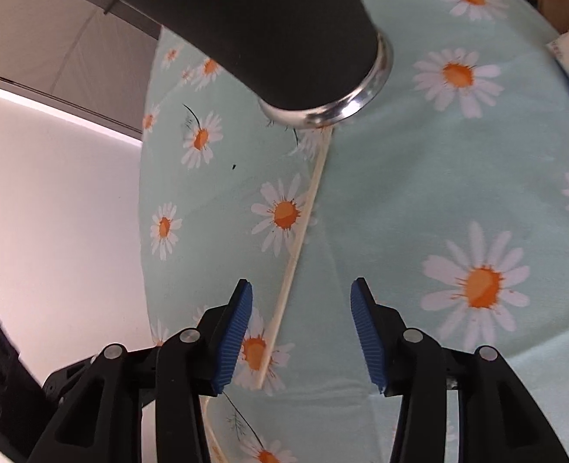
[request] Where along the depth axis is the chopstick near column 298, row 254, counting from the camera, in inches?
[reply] About 6.8in
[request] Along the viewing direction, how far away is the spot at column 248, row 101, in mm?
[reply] About 220mm
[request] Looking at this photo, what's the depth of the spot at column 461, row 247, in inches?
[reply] About 4.8in
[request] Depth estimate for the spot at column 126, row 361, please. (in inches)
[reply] About 2.6in
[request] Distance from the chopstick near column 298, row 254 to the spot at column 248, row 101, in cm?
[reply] About 14.7cm
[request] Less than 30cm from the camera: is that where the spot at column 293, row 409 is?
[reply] Yep
